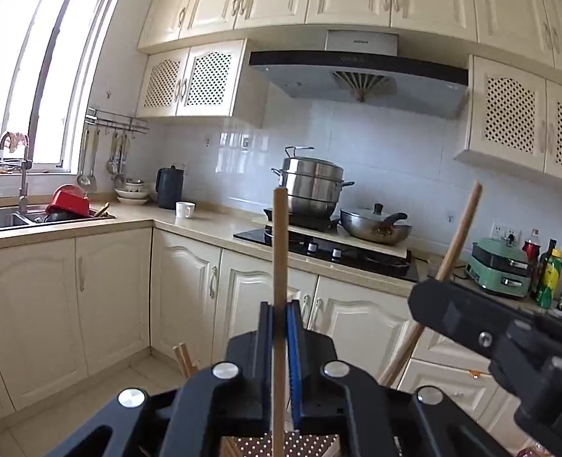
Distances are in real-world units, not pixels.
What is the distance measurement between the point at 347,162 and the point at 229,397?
1.575m

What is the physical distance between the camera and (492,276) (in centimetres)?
93.7

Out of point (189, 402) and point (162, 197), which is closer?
point (189, 402)

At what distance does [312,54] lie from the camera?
3.476 ft

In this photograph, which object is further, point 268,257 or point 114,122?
point 114,122

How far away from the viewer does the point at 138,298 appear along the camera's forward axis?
1338 millimetres

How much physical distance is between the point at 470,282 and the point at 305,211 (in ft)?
2.566

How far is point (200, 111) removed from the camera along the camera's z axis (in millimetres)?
1509

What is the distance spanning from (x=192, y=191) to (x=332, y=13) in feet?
4.582

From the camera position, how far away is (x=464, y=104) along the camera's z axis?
1053mm

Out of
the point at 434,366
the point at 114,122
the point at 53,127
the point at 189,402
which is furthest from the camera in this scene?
the point at 114,122

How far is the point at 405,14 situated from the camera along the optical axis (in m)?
0.944

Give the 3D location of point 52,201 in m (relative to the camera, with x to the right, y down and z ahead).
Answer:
(-1.012, -0.124, 1.060)

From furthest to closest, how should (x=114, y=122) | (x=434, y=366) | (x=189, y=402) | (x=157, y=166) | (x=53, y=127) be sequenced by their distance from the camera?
(x=157, y=166) → (x=114, y=122) → (x=53, y=127) → (x=434, y=366) → (x=189, y=402)

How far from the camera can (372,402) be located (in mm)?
64

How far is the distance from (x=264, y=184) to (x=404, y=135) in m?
0.839

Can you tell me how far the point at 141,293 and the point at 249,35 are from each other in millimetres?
1402

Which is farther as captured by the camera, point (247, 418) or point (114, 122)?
point (114, 122)

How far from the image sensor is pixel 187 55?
152.0cm

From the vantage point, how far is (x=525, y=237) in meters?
1.202

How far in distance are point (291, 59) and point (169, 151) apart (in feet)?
4.058

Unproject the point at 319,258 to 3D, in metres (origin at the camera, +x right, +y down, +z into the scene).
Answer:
(0.144, 0.112, 1.111)

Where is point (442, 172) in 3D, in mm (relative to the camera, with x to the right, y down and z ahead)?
(816, -283, 1358)
